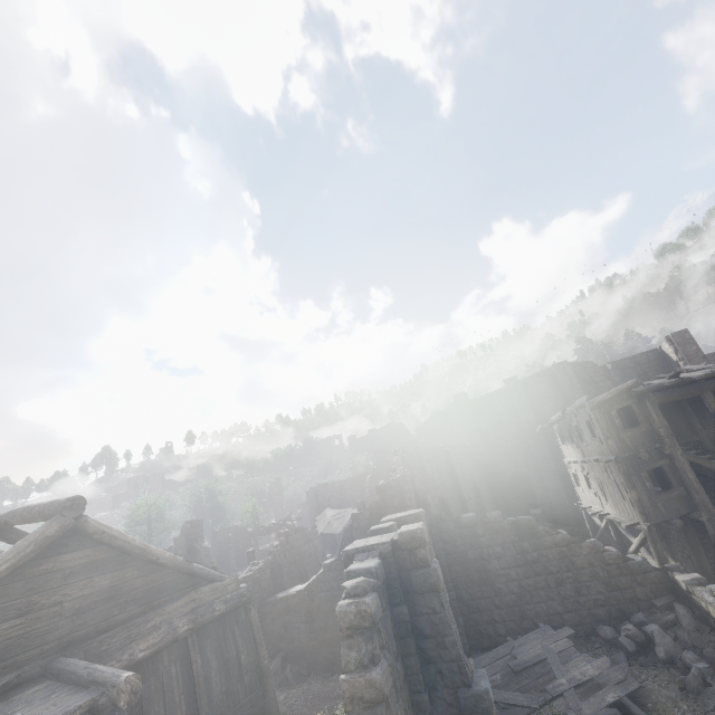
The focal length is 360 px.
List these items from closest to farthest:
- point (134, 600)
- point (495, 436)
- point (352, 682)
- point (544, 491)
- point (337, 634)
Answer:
point (352, 682) < point (134, 600) < point (337, 634) < point (544, 491) < point (495, 436)

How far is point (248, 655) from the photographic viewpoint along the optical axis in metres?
9.88

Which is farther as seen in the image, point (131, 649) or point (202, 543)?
point (202, 543)

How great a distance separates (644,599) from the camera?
1432 cm

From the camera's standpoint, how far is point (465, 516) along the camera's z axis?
16969 mm

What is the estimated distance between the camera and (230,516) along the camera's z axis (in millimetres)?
64688

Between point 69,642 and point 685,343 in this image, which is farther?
point 685,343

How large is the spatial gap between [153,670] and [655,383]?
21040mm

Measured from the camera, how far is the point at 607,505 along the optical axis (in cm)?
1903

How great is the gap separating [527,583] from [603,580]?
9.72ft

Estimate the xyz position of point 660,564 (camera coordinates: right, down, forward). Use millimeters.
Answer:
(12528, 8559, 14766)

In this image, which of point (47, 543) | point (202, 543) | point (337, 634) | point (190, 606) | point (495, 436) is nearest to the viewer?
point (47, 543)

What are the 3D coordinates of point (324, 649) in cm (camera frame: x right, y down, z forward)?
(-154, 1362, 1667)

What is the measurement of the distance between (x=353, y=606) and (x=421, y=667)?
2888mm

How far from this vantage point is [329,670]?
16.3 metres

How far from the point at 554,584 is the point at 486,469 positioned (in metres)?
17.6

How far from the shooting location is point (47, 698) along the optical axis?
5.75 metres

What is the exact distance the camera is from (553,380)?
31828 millimetres

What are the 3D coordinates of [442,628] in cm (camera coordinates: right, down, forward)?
(198, 626, 827)

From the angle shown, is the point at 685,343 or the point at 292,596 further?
the point at 685,343

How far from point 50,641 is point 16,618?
2.73 ft

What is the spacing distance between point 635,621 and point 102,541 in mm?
18282

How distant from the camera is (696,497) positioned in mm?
14961
